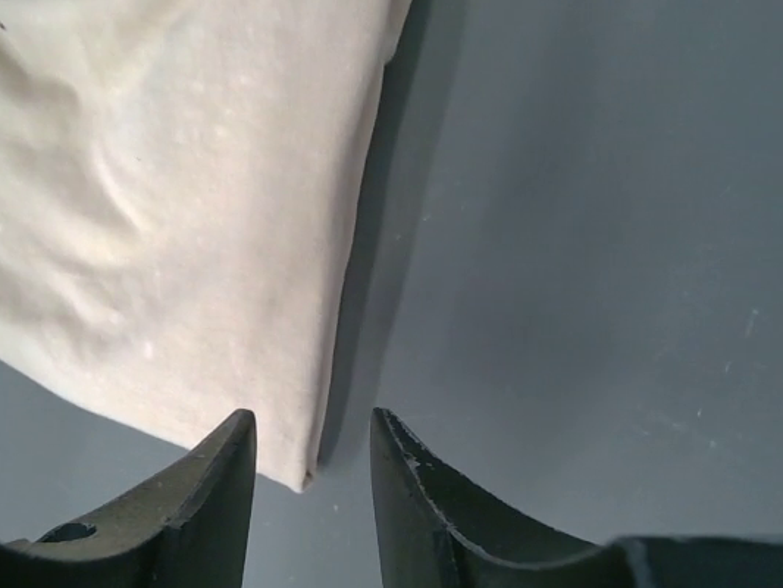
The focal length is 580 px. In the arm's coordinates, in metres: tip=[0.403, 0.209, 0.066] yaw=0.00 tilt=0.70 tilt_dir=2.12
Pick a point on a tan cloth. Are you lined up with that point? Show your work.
Tan cloth: pixel (112, 172)
Going straight down, the gripper lands at: (372, 366)
Error right in the picture ≈ -0.092 m
Error up in the picture ≈ 0.061 m
Picture right, in the arm's axes = (cos(yaw), sin(yaw)) = (cos(0.00), sin(0.00)) = (1.000, 0.000)
Picture up, in the arm's axes = (-sin(yaw), cos(yaw)) = (0.000, 1.000)
Move = error right × picture right + error up × picture up = -0.092 × (1.000, 0.000) + 0.061 × (0.000, 1.000) = (-0.092, 0.061) m
Target = tip + move = (0.403, 0.209) + (-0.092, 0.061) = (0.311, 0.270) m
Distance to move = √((-0.092)² + 0.061²) = 0.110 m
Lined up (within 0.02 m)? 0.110 ≥ 0.02, so no
